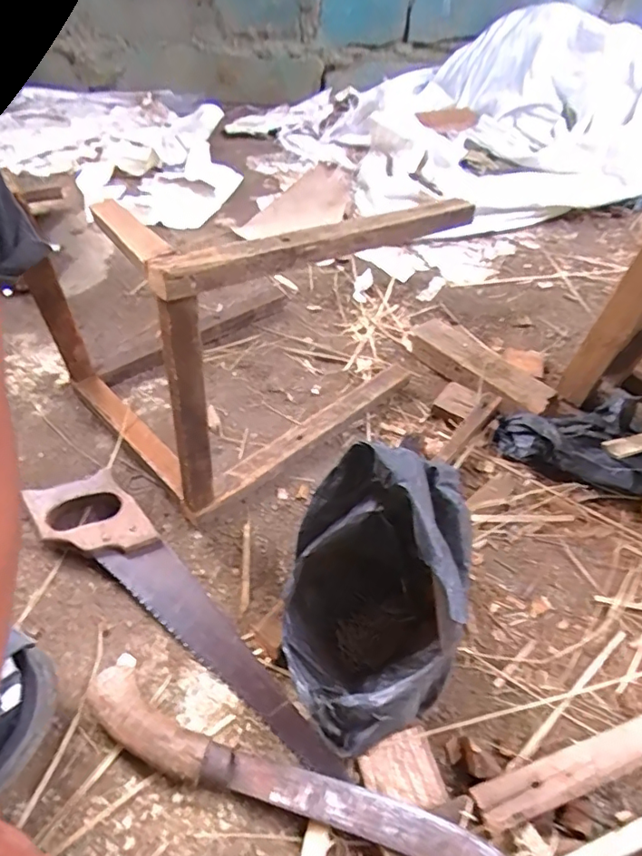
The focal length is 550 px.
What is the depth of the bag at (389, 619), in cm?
45.4
